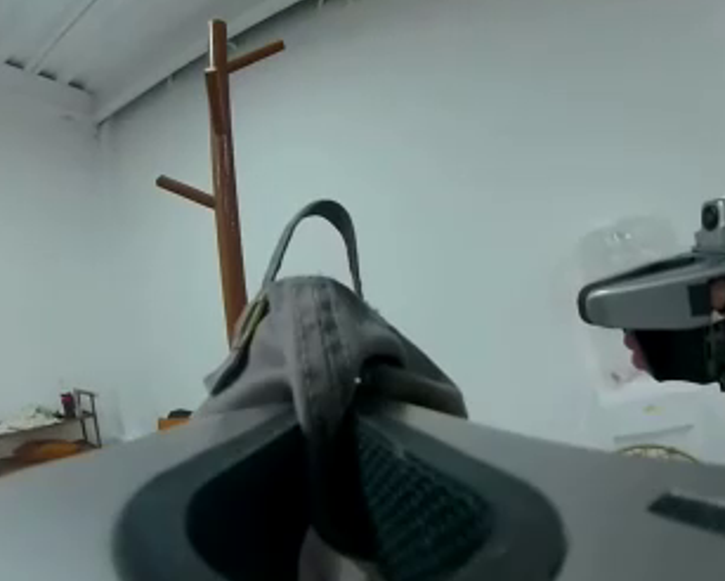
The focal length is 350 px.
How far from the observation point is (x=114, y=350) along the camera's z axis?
83.16 inches

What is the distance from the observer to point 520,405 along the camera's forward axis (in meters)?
1.267

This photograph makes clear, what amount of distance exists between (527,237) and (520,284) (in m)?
0.171

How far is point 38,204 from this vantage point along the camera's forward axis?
1732mm

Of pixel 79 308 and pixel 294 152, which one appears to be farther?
pixel 79 308

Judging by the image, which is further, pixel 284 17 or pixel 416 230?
pixel 284 17

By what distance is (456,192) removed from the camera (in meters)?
1.319

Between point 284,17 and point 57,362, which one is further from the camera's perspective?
point 57,362

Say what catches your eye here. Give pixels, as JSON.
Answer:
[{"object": "cap", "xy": [329, 350]}]

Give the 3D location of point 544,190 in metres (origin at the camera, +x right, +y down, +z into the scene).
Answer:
(0.666, -0.345, 1.200)

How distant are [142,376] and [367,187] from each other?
1808 millimetres

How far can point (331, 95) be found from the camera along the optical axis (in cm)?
148.4

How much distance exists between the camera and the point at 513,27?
117.4 cm

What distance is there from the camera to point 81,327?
197.8cm

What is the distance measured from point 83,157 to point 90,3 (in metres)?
1.181

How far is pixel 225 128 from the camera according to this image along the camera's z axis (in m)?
0.449

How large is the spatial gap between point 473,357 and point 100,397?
2315 millimetres

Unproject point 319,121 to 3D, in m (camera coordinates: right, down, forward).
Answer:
(-0.188, -0.777, 1.511)
